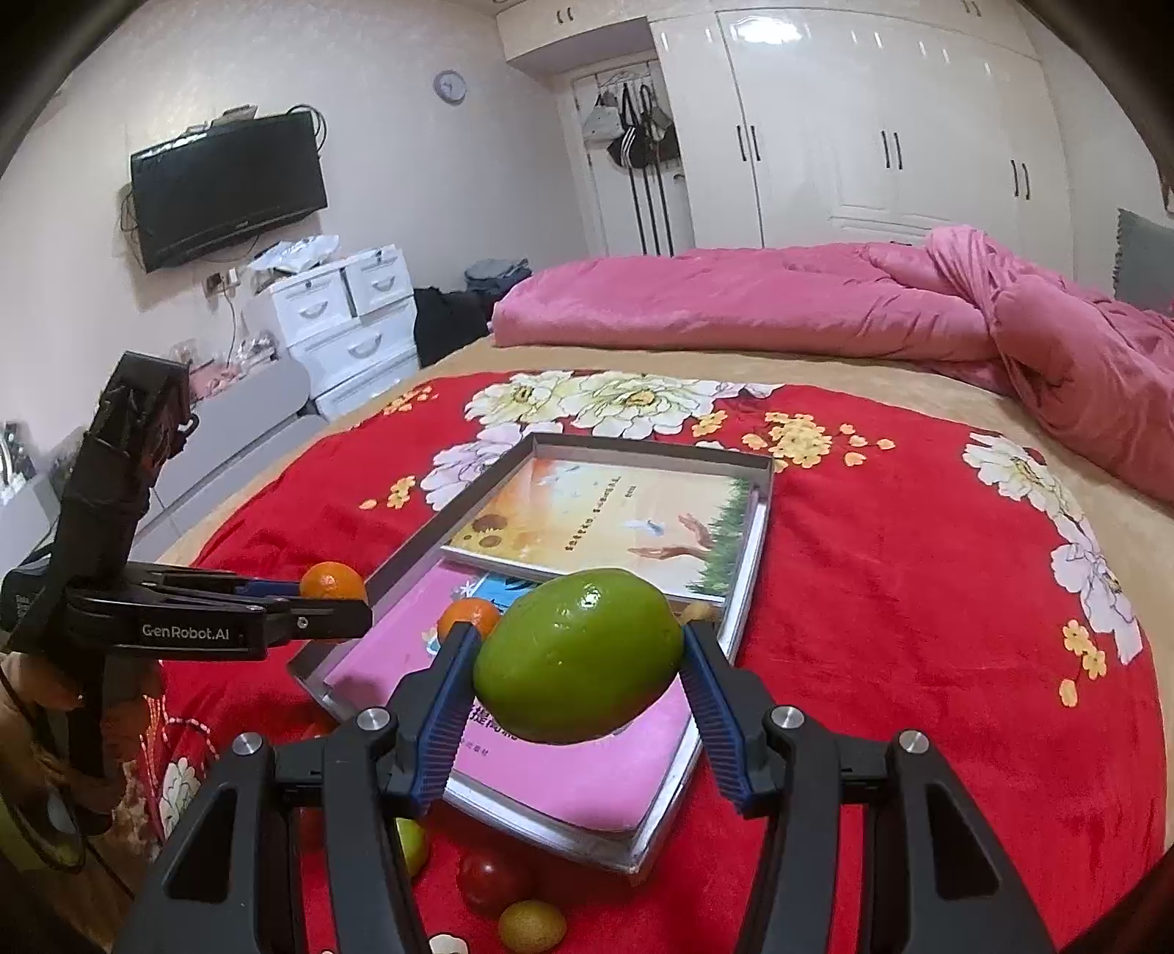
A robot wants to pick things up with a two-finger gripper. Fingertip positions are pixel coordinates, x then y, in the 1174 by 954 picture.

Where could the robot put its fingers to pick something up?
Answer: [[580, 816], [582, 893]]

